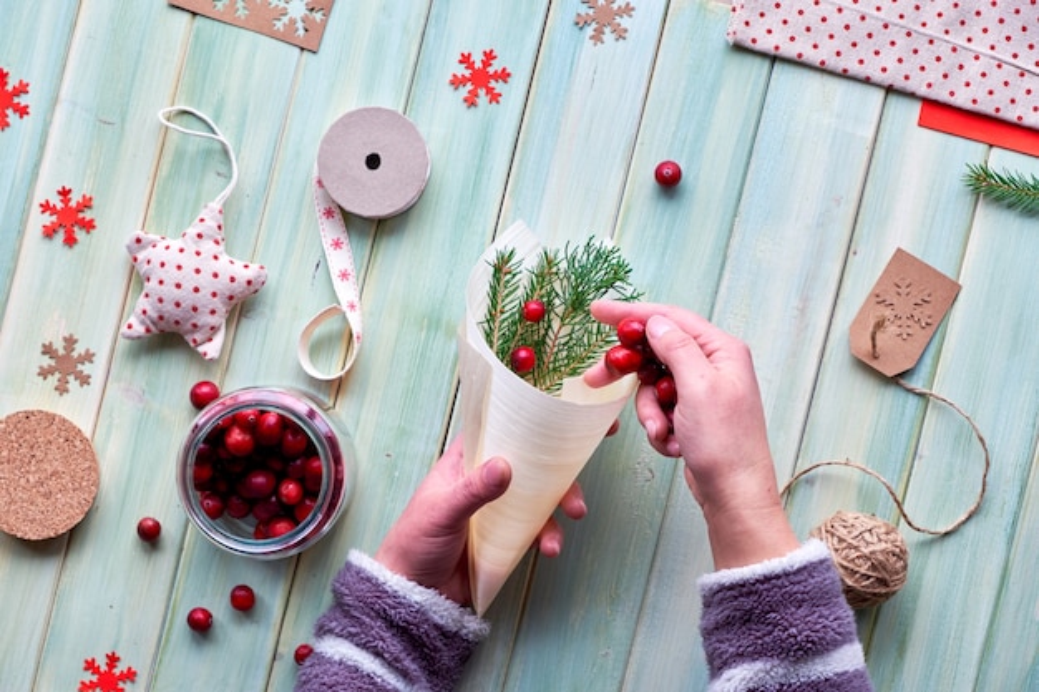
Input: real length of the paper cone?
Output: 22.1 centimetres
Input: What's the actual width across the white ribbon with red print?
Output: 1.4 centimetres
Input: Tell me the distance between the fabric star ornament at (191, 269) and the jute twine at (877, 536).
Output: 43.2 centimetres
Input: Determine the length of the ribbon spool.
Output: 16.7 centimetres
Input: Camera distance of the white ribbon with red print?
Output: 109.3 centimetres
